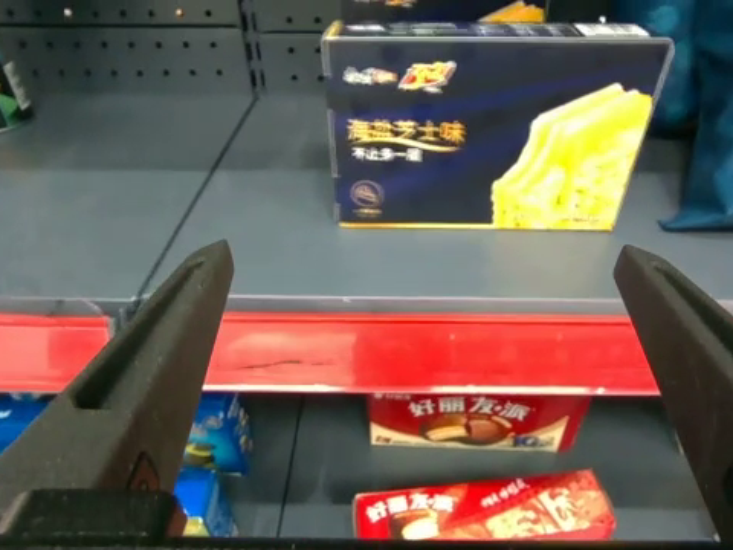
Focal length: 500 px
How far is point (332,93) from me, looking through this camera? Approximately 24.7 centimetres
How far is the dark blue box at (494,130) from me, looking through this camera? Approximately 25.1 centimetres
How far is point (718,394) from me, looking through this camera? Approximately 8.2 centimetres
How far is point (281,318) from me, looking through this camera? Approximately 24.8 centimetres
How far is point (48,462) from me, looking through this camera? Approximately 6.7 centimetres
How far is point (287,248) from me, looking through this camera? Approximately 28.2 centimetres
